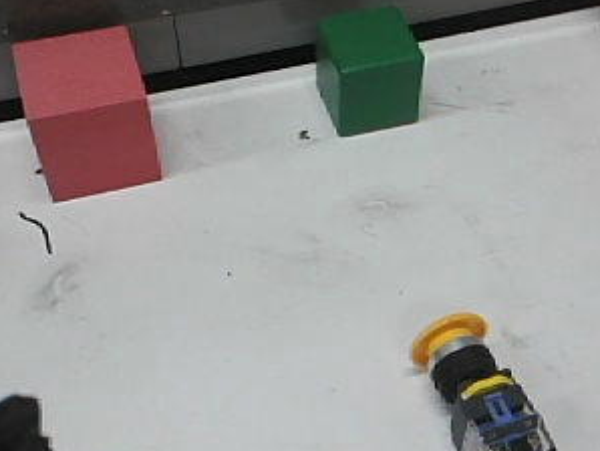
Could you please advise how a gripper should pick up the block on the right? Grip it squarely on two opposite side faces and lift it straight up.
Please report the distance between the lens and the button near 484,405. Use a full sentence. The z-distance from the camera to the button near 484,405 is 401 millimetres.
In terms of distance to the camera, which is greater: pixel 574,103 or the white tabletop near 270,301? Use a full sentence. Out of pixel 574,103 and the white tabletop near 270,301, the one further from the camera is pixel 574,103.
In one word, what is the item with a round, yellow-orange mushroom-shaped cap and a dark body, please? Button
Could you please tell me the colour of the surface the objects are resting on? White, with grey smudges
